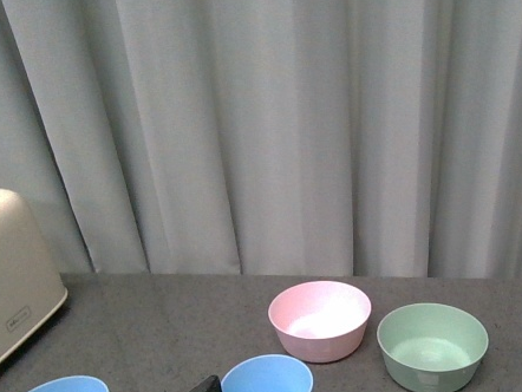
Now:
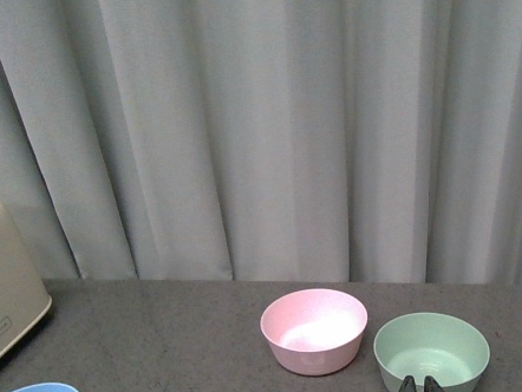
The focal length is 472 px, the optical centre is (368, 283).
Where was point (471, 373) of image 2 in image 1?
[470, 360]
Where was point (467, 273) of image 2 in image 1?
[467, 267]
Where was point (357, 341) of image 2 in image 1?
[361, 330]
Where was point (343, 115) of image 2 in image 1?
[348, 114]
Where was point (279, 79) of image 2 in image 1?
[287, 80]
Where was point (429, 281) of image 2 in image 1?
[431, 275]
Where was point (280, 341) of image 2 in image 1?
[287, 330]
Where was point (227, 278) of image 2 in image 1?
[235, 271]
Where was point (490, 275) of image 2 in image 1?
[490, 269]
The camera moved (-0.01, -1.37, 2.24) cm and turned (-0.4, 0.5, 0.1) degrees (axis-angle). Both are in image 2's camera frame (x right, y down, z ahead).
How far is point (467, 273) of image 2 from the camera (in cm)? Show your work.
Same point in image 1: (467, 267)
Lens distortion: small
With the camera's turn undone = (467, 267) rotated by (0.4, -0.5, -0.1) degrees = (463, 264)
Shift in y = 264 - 273 = -9 px, too small to triangulate
Depth: about 71.6 cm
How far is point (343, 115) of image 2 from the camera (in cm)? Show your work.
Same point in image 1: (348, 114)
Lens distortion: small
With the camera's turn undone = (348, 114) rotated by (0.4, -0.5, -0.1) degrees = (344, 110)
Shift in y = 110 - 115 = -5 px, too small to triangulate
Depth: about 58.8 cm
